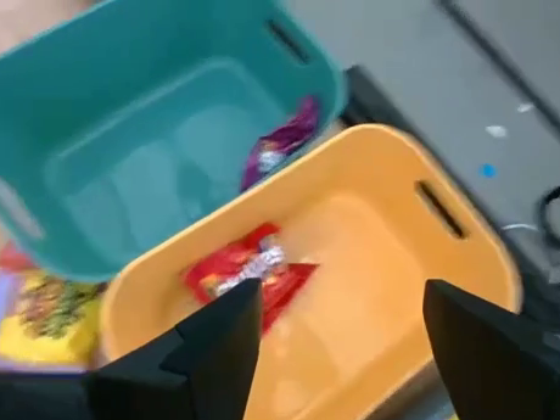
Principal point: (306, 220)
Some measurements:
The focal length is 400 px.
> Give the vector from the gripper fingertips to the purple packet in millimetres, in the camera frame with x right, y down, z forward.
(-28, -74, 162)
